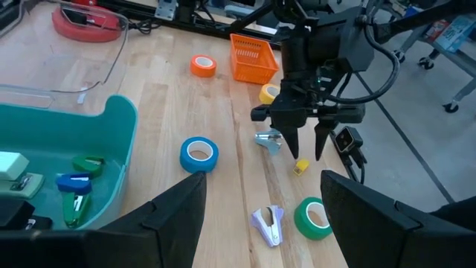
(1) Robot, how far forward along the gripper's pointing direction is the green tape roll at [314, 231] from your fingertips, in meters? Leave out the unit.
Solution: 0.183
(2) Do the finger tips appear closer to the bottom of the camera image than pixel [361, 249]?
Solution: no
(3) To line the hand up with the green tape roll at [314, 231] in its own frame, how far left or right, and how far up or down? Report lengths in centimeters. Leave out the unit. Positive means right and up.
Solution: +9.8, -19.2
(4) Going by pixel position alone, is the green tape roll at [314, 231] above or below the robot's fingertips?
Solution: below
